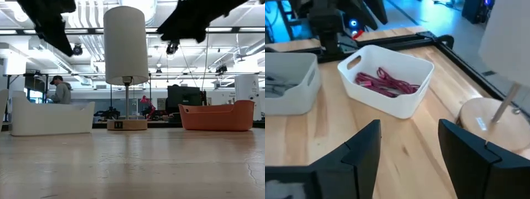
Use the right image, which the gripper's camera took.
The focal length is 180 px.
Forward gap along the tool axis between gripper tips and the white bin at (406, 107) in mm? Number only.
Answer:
238
